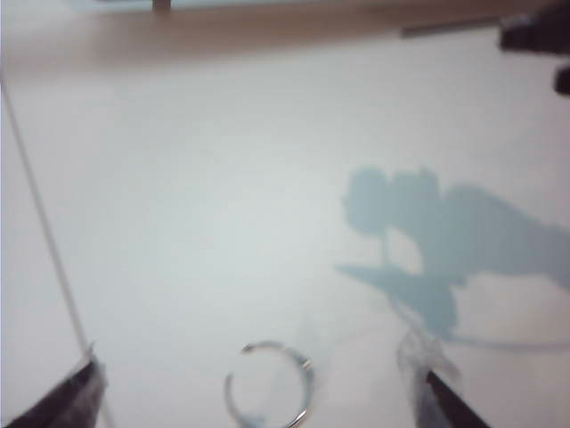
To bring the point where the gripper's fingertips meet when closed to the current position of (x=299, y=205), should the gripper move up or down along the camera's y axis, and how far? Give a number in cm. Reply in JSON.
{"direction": "up", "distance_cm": 4.7}

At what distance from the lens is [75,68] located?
42.9 centimetres

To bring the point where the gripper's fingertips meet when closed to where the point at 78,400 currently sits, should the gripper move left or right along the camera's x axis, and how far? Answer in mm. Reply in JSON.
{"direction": "left", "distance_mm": 37}

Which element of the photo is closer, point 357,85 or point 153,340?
point 153,340

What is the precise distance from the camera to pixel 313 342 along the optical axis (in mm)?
285

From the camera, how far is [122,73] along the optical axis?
43.8 centimetres

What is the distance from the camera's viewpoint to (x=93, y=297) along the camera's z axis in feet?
0.913

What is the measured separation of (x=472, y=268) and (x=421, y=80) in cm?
29.5

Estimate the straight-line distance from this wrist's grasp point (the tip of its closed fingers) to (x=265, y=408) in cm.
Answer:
17.9

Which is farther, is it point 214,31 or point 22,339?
point 214,31

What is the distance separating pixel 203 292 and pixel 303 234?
0.321ft

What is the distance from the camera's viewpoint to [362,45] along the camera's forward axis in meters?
0.575

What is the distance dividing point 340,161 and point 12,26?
40.3 centimetres

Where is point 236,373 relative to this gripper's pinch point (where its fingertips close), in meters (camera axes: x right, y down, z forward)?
(-0.027, 0.065, 0.168)

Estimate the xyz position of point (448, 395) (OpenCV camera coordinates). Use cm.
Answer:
(3.2, 3.8, 8.5)

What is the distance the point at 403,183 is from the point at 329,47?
0.253 metres

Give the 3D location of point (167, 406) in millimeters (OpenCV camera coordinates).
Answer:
(-75, 115, 245)

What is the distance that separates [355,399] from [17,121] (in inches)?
14.54

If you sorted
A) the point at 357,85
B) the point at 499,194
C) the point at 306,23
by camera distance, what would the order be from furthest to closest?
the point at 306,23
the point at 357,85
the point at 499,194

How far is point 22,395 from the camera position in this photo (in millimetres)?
235

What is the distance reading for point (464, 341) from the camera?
0.306m

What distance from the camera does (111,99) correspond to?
0.408 meters

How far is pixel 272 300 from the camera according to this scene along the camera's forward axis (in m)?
0.300

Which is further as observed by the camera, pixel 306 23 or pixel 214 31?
pixel 306 23

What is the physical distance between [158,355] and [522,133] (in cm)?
48.3

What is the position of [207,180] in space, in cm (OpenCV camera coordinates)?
(-7.6, -3.1, 36.3)

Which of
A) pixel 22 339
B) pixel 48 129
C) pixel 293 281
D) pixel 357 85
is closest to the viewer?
pixel 22 339
